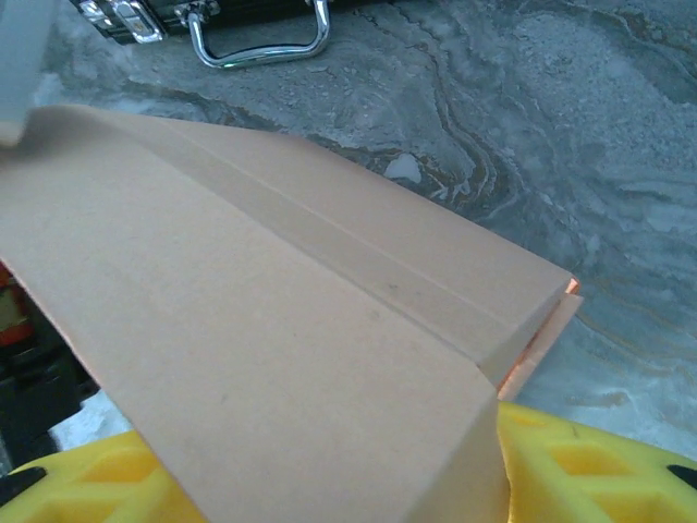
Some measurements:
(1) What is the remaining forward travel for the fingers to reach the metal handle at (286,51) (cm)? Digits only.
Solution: 25.5
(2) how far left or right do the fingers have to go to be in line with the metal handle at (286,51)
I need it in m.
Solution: left 0.043
